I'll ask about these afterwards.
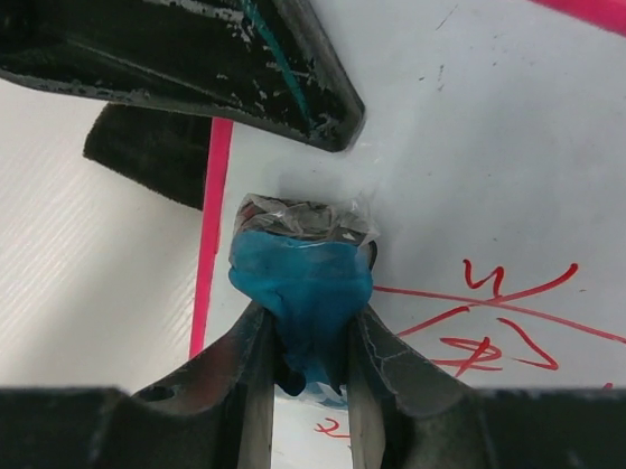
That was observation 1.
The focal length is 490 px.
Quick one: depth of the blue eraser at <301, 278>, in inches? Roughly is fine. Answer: Roughly 4 inches.
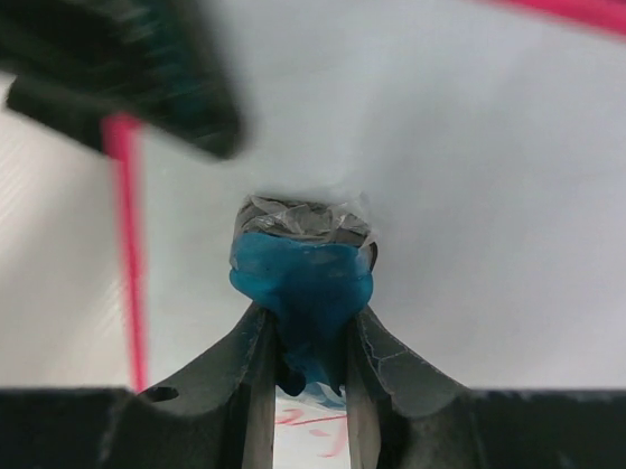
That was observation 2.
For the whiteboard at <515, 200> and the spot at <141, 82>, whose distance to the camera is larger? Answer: The whiteboard at <515, 200>.
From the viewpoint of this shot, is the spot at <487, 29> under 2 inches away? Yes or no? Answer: No.
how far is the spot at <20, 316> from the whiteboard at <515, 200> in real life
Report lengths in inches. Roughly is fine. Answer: Roughly 12 inches.
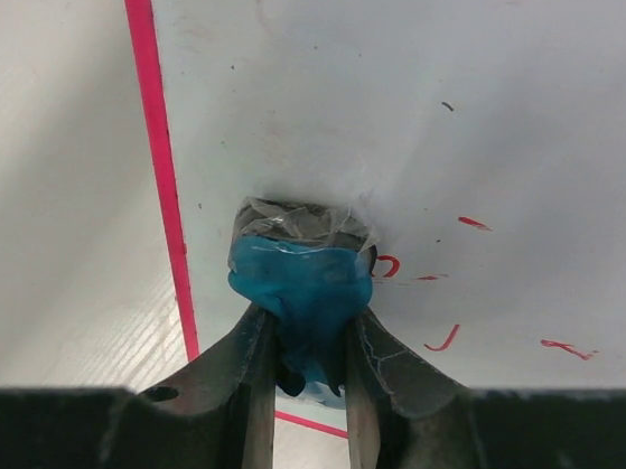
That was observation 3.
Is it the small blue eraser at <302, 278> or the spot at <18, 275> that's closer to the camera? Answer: The small blue eraser at <302, 278>.
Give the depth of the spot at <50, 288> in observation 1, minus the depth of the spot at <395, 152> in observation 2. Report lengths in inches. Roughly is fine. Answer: 8 inches.
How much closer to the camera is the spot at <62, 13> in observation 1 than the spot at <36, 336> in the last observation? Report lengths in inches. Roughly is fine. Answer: 6 inches.
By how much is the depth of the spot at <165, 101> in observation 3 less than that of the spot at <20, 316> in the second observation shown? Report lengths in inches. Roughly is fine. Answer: 7 inches.
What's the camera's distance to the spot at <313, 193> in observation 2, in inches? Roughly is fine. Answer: Roughly 5 inches.
